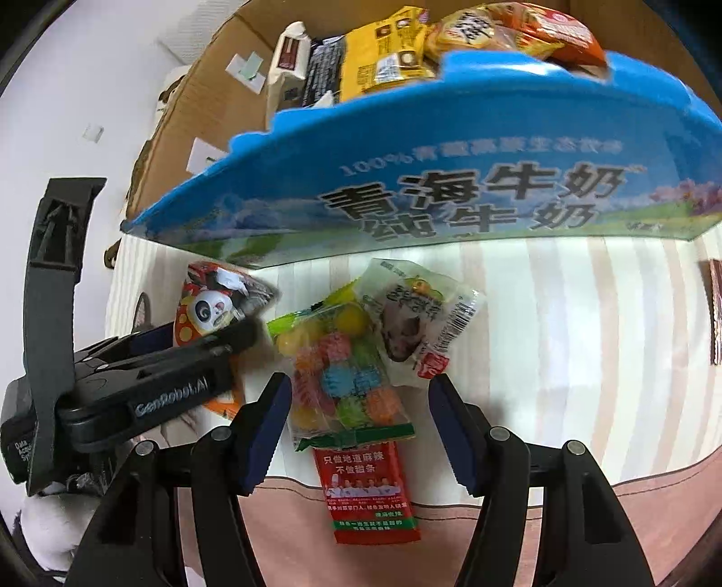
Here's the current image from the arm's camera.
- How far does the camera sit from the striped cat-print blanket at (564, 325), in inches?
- That's 4.9 inches.
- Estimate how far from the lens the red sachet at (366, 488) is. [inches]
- It's roughly 5.9 inches from the lens.
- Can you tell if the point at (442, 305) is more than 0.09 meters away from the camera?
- yes
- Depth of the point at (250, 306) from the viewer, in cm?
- It's 19.2 centimeters away.
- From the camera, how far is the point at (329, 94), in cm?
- Looks like 16.1 centimeters.
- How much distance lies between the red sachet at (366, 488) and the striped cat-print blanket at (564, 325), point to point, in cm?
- I get 15.4 centimeters.
